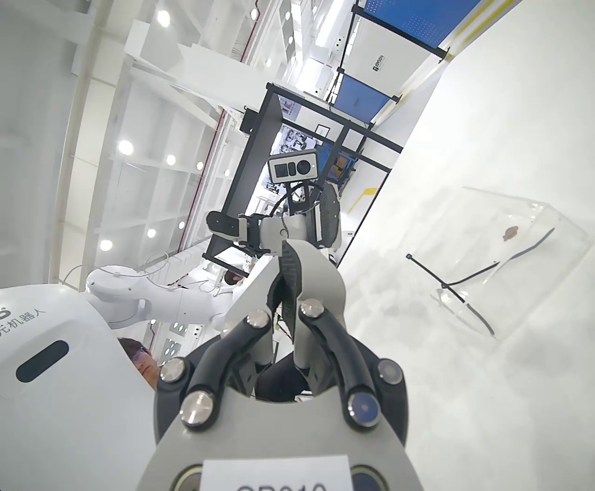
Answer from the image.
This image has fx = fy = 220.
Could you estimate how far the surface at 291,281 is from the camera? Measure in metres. About 0.106m
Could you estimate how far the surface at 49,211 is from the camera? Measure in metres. About 2.183m
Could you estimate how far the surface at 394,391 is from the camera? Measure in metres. About 0.062m
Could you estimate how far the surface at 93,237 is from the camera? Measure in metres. About 2.564m
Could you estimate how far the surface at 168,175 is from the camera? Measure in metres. About 3.484m
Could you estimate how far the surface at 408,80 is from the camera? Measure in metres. About 2.255m
